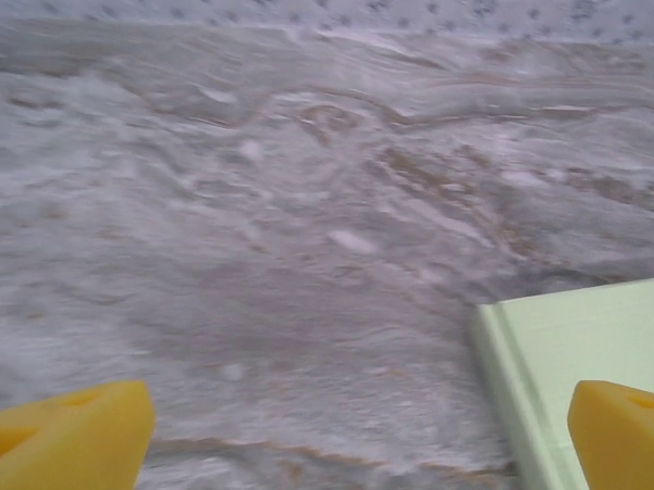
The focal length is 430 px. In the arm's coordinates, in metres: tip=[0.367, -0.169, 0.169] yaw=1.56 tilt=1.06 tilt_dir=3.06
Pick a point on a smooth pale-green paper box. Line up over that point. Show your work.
Smooth pale-green paper box: at (627, 334)
Going straight down, the gripper lands at: (320, 480)
Gap right in the picture ≈ 0.164 m
Gap up in the picture ≈ 0.070 m
Picture right, in the arm's axes = (cos(yaw), sin(yaw)) = (cos(1.56), sin(1.56)) = (0.011, 1.000)
Picture up, in the arm's axes = (-sin(yaw), cos(yaw)) = (-1.000, 0.011)
Move = gap right * picture right + gap up * picture up = 0.164 * (0.011, 1.000) + 0.070 * (-1.000, 0.011) = (-0.068, 0.165) m
Goal = tip + move = (0.367, -0.169) + (-0.068, 0.165) = (0.299, -0.004) m
Length of the move = sqrt((-0.068)^2 + 0.165^2) = 0.178 m
Lined up before moving (within 0.02 m)? 0.178 >= 0.02, so no
